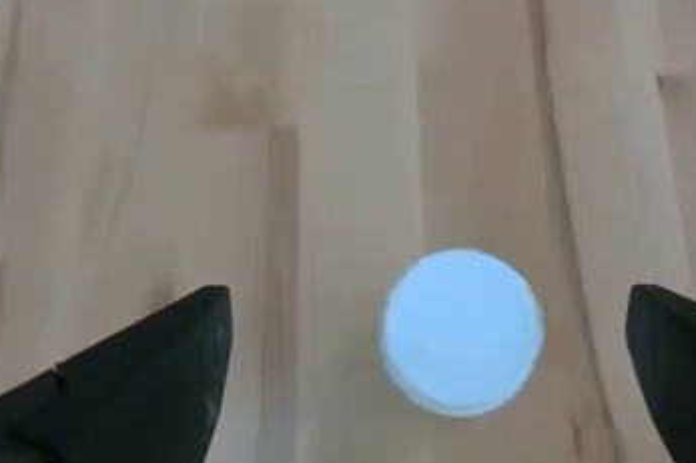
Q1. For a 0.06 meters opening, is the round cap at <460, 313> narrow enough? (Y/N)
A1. Y

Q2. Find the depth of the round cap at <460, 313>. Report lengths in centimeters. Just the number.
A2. 14.9

